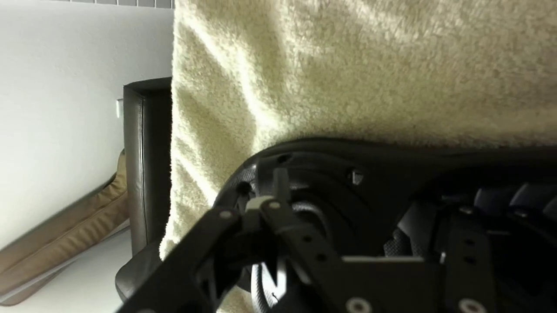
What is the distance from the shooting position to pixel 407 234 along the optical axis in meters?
0.139

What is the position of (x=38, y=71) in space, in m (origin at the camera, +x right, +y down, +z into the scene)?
(-0.755, -0.268, 0.996)

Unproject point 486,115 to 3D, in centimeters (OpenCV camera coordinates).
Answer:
(9.7, -2.0, 15.1)

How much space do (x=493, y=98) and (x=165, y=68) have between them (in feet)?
4.563

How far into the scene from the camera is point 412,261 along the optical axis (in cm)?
9.7

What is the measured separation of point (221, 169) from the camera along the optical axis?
0.267 m

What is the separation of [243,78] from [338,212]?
0.387 feet

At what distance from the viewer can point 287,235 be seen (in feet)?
0.326

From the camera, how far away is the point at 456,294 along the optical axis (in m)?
0.073

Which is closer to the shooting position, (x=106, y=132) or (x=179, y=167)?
(x=179, y=167)

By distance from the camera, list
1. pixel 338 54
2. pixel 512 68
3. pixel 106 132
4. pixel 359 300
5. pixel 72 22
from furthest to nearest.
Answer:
pixel 106 132 → pixel 72 22 → pixel 338 54 → pixel 512 68 → pixel 359 300

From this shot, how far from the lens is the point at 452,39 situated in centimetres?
15.1

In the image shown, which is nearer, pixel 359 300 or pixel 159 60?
pixel 359 300

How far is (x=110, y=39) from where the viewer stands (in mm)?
1128

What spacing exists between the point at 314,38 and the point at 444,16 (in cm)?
6.9

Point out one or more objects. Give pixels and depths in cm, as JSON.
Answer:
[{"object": "strap", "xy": [370, 174], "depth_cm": 15.8}]

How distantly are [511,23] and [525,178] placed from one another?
0.067 meters

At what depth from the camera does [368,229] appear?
0.503ft
